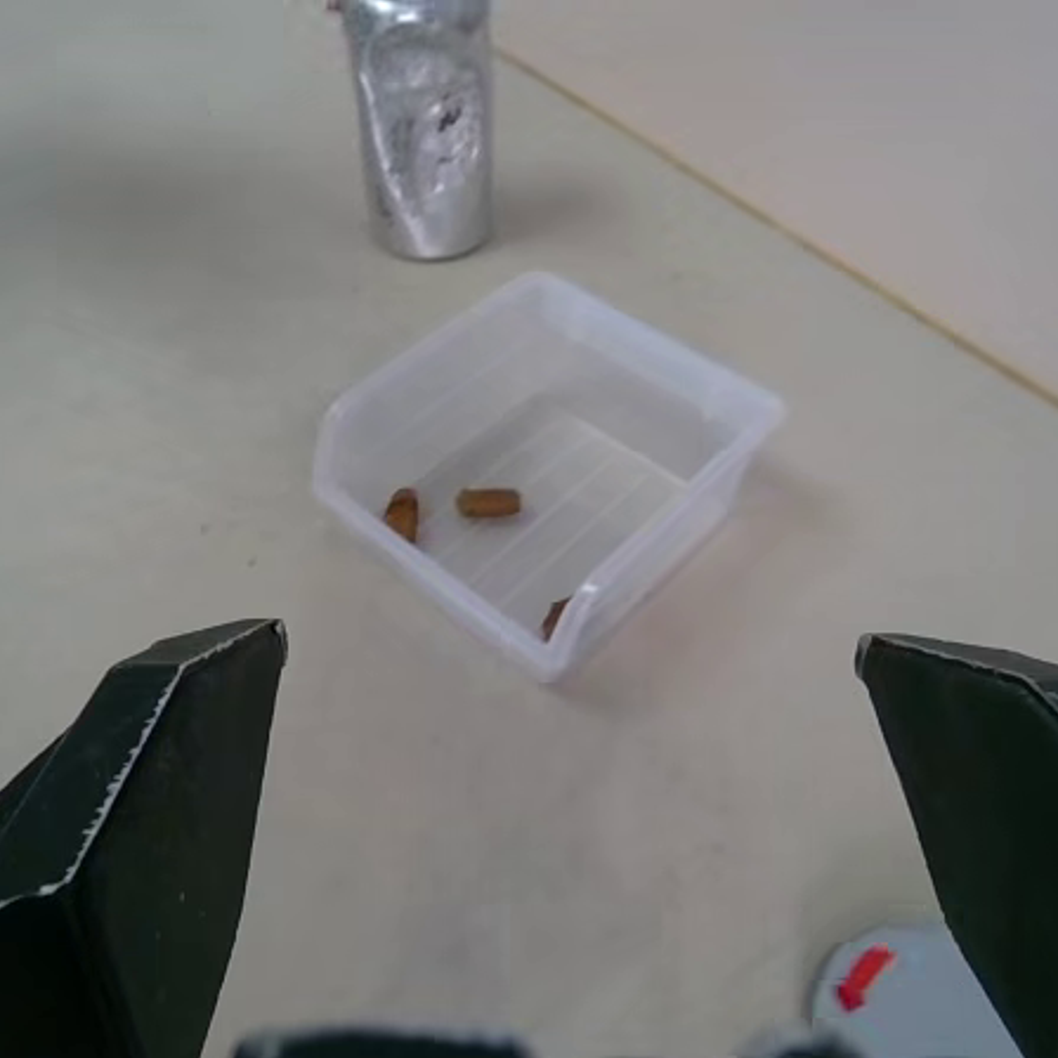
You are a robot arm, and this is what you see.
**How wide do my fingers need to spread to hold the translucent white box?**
Roughly 10.3 centimetres.

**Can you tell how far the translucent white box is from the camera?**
Depth: 33.2 centimetres.

